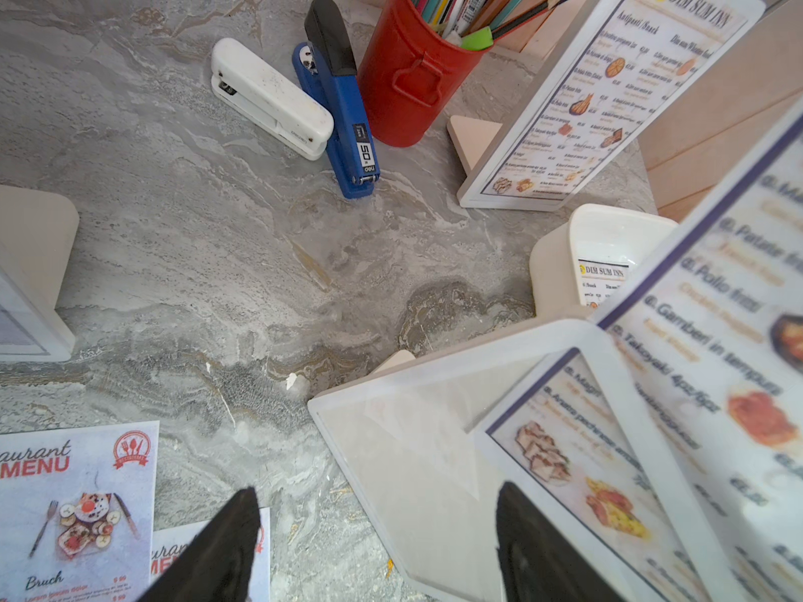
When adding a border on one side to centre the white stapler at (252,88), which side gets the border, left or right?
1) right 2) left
2

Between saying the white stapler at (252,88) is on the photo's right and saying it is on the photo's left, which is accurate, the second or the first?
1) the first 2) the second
2

